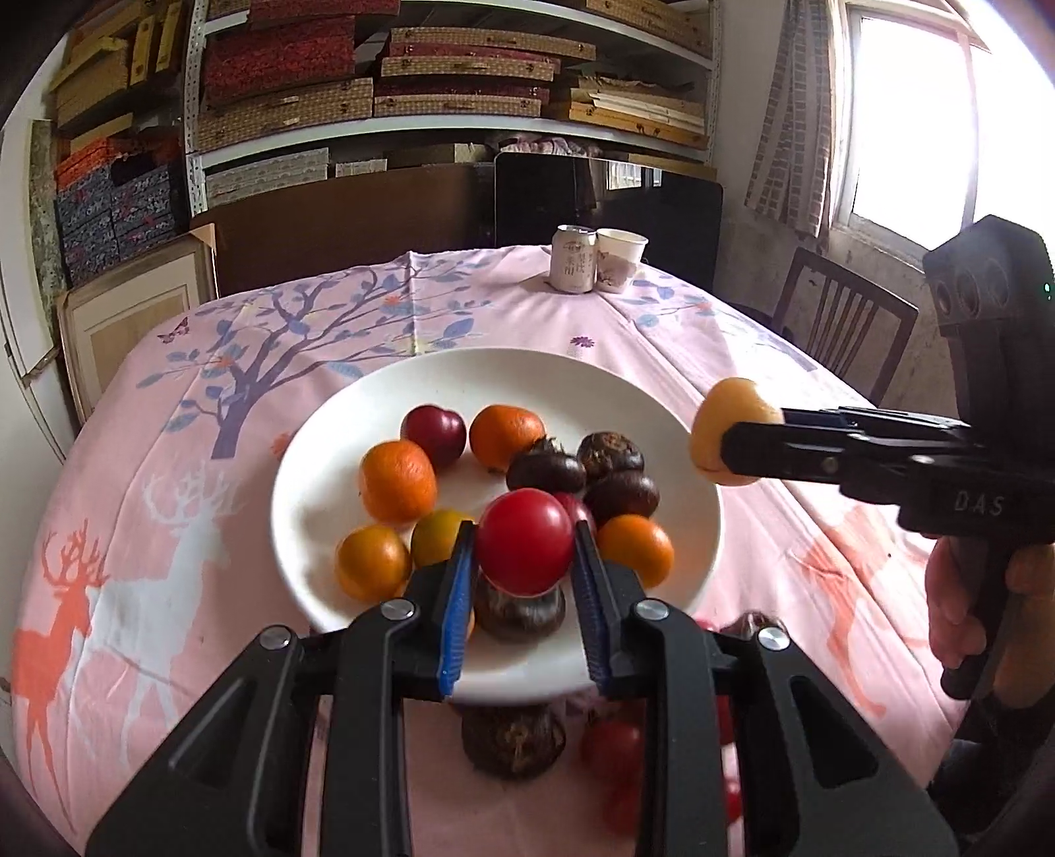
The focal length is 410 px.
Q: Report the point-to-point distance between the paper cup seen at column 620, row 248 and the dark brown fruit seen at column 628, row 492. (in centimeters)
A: ~42.9 centimeters
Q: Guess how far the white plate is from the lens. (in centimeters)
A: ~20.9 centimeters
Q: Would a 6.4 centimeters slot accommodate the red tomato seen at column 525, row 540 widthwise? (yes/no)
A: yes
